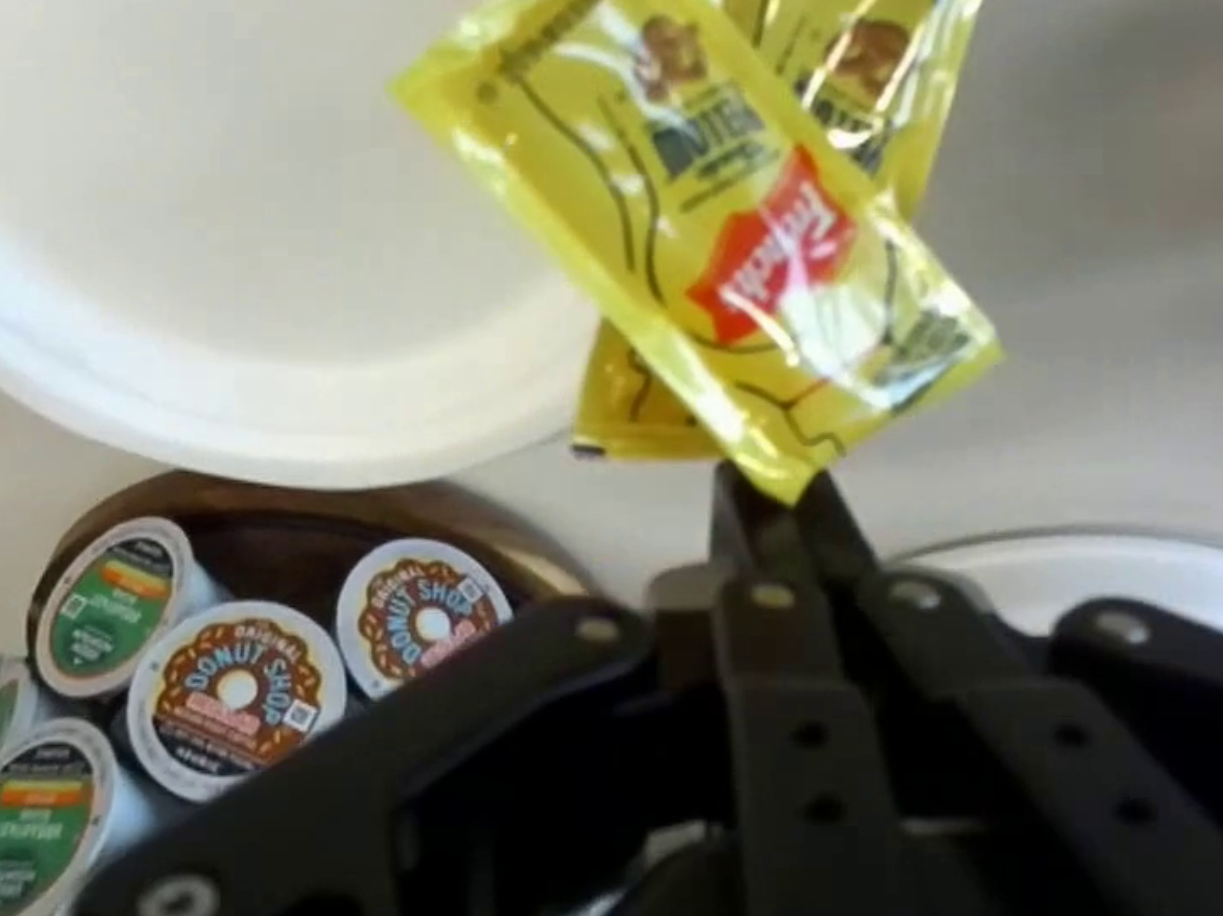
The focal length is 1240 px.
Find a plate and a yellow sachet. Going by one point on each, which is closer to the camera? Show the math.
Plate: at (1042, 572), depth ≈ 34.7 cm
Yellow sachet: at (596, 94), depth ≈ 12.8 cm
Compare the depths: 12.8 < 34.7
Closer: yellow sachet
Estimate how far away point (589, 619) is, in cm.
12.0
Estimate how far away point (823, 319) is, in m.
0.14
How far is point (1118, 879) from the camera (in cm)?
8.0
